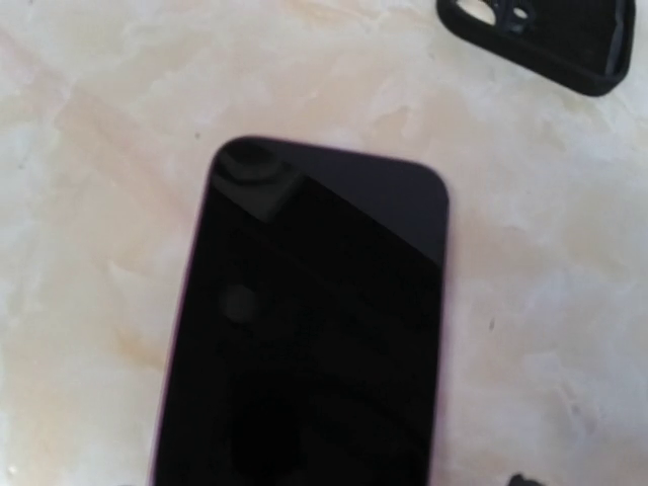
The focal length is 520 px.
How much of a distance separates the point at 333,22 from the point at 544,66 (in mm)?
77

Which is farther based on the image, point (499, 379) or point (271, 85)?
point (271, 85)

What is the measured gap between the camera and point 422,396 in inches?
5.28

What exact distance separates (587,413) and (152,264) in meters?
0.136

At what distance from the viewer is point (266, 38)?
16.8 centimetres

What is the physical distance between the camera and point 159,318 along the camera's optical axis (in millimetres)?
139

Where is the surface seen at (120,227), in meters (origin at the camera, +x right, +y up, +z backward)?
(-0.058, 0.005, -0.145)

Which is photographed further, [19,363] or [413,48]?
[413,48]

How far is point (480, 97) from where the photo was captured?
0.168 m

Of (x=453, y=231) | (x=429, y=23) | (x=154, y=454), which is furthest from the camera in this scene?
(x=429, y=23)

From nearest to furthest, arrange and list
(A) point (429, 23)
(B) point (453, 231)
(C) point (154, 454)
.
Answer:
(C) point (154, 454)
(B) point (453, 231)
(A) point (429, 23)

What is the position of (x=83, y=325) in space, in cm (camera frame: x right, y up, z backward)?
(-6.6, -2.3, -13.6)

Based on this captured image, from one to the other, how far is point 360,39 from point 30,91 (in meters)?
0.113

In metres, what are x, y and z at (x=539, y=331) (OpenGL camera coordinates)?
(0.066, -0.026, -0.147)

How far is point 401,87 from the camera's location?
16.7cm

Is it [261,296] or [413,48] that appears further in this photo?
[413,48]

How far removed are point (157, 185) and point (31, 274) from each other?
1.79 inches

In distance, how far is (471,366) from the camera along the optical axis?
0.467 feet

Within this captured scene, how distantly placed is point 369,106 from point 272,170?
0.039 metres

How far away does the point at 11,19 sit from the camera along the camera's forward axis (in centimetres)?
16.3

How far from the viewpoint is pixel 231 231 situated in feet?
0.479

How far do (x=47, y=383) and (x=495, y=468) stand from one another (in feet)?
0.418

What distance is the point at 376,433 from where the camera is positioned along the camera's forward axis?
0.129 m
